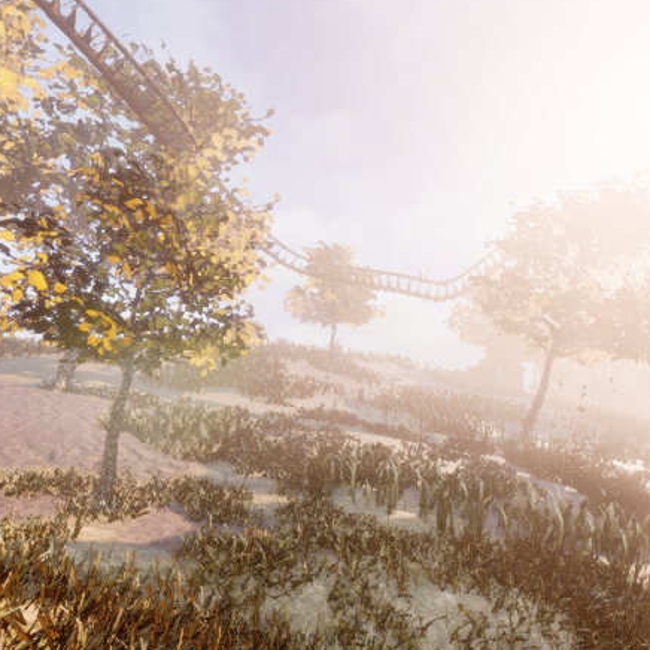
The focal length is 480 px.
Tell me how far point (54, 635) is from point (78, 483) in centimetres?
750

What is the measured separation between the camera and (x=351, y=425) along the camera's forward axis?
26.7 metres

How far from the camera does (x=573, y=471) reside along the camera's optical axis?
2112cm

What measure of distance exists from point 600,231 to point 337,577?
2552 cm

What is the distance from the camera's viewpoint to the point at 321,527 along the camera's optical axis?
9435 millimetres

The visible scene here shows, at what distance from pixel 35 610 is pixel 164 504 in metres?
5.76

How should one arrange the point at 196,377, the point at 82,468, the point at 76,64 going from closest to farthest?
1. the point at 82,468
2. the point at 76,64
3. the point at 196,377

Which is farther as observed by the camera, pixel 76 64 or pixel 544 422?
pixel 544 422

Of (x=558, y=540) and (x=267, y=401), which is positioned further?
(x=267, y=401)

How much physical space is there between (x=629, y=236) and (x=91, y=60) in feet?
91.4

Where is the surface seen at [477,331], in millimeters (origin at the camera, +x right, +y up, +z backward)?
(22722, -808, -69240)

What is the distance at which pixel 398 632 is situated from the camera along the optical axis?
6477 mm

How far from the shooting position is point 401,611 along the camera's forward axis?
22.7 feet

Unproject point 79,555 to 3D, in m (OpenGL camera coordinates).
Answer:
(-3.11, -2.91, -6.76)

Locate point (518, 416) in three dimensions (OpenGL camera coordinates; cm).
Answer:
(1504, -697, -3673)

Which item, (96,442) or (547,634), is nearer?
(547,634)

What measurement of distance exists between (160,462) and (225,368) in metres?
22.4

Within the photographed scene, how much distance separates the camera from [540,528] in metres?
11.1

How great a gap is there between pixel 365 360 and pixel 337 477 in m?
45.5

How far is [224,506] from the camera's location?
10690mm

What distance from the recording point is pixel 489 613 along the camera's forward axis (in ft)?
22.7

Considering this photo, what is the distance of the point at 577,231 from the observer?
24.1 m

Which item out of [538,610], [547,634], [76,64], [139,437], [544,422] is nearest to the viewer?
[547,634]
